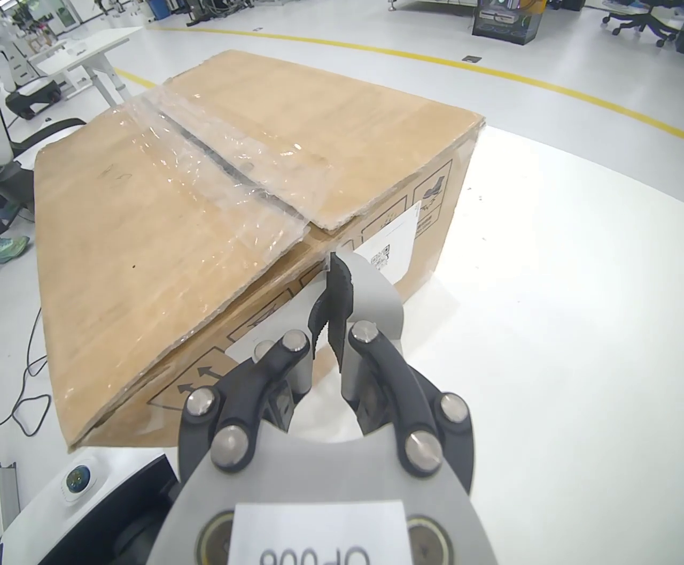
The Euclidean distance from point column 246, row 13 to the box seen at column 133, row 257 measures 207.1 inches.
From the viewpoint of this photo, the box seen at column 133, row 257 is 4.8 inches away.
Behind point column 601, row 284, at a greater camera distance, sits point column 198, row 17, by 137.8 inches.
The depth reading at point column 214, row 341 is 4.2 inches.
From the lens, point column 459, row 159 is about 5.8 inches away.
